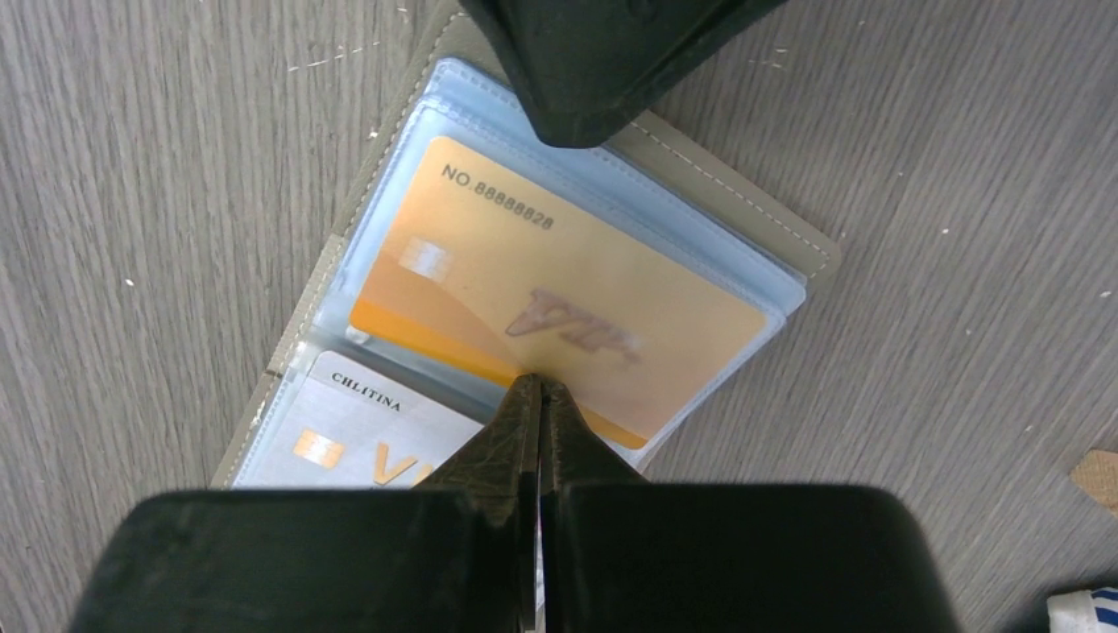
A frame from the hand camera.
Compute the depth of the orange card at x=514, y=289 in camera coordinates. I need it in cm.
12.8 centimeters from the camera.
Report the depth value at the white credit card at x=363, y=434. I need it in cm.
14.3 centimeters or so.
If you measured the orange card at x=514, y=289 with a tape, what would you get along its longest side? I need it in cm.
That's around 8.4 centimeters.
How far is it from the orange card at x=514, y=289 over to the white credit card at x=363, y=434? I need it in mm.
roughly 55 millimeters
